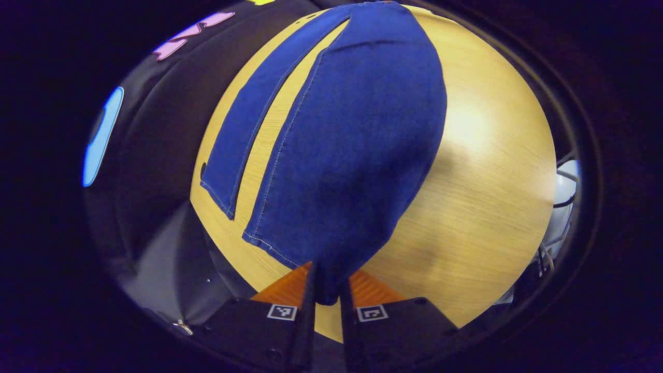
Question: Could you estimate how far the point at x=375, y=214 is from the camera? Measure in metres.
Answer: The z-distance from the camera to the point at x=375, y=214 is 0.135 m.

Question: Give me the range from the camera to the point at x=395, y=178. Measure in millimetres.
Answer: From the lens, the point at x=395, y=178 is about 129 mm away.

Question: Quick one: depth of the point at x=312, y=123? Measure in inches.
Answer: The camera sees the point at x=312, y=123 at a depth of 6.9 in.

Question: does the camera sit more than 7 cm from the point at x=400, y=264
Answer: yes

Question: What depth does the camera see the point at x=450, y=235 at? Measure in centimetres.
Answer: The range from the camera to the point at x=450, y=235 is 10.5 cm.

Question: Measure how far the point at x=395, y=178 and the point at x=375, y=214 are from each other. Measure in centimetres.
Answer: The vector from the point at x=395, y=178 to the point at x=375, y=214 has a length of 3.8 cm.

